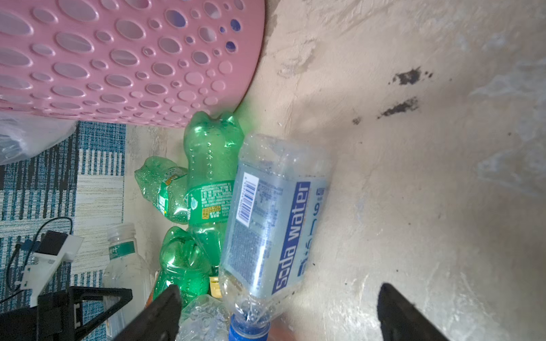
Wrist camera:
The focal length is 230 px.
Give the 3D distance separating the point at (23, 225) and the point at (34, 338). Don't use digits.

Four hundred forty-one millimetres.

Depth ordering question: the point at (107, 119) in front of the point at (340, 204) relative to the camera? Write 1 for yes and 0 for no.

0

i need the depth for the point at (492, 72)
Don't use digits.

One hundred eleven millimetres.

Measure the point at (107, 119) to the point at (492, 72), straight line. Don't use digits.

Two hundred eighty-eight millimetres.

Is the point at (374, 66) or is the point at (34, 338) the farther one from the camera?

The point at (34, 338).

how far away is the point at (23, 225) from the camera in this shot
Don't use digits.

Five hundred seventy-eight millimetres.

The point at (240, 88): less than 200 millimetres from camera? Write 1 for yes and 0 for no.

0

